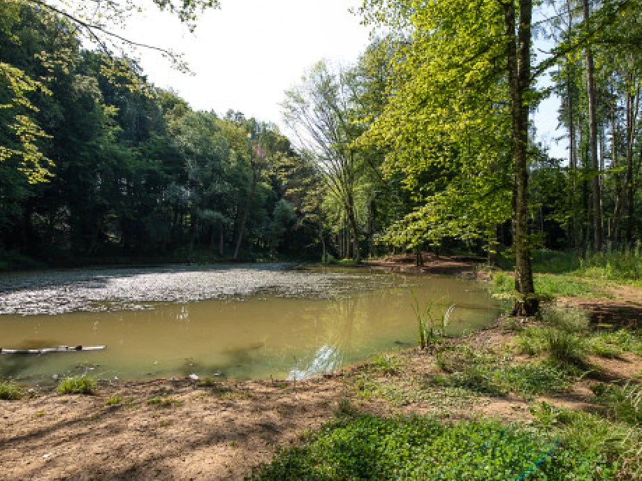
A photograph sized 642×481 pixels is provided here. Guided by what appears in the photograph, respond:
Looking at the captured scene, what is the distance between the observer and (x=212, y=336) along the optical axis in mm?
6817

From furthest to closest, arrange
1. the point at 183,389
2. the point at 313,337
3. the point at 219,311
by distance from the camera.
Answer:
the point at 219,311 → the point at 313,337 → the point at 183,389

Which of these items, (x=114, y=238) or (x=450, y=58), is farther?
(x=114, y=238)

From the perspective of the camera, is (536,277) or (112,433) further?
(536,277)

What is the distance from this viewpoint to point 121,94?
33.4 meters

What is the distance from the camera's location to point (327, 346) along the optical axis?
646 centimetres

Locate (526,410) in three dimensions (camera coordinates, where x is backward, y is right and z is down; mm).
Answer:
(-3146, 1914, 1581)

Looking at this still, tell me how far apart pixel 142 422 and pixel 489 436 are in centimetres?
295

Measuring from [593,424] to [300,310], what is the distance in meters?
7.42

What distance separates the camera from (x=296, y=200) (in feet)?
144

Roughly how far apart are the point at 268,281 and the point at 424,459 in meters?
14.4

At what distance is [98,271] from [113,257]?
353 inches

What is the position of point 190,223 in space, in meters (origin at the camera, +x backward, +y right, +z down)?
(-38.67, -14.44, -1.92)

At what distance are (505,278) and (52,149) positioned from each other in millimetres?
29272

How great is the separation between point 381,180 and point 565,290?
16.6 m

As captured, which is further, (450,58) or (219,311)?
(219,311)

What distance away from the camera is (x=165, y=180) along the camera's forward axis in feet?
108

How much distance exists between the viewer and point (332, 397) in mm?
3805

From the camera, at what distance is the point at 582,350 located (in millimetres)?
4624

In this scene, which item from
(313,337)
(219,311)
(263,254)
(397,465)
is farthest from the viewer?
(263,254)

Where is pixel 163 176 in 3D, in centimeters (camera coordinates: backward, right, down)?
(-3230, -1447, -585)

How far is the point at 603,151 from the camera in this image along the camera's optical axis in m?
29.5

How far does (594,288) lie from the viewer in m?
9.83
